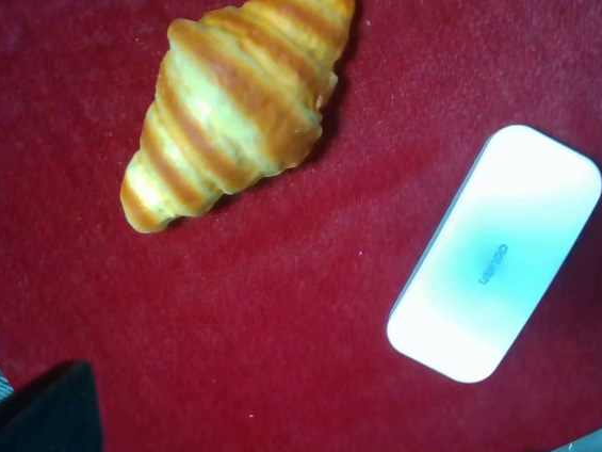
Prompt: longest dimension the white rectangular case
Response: About 12.7 centimetres

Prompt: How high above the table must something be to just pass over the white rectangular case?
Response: About 3.0 centimetres

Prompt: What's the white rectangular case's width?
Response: About 6.0 centimetres

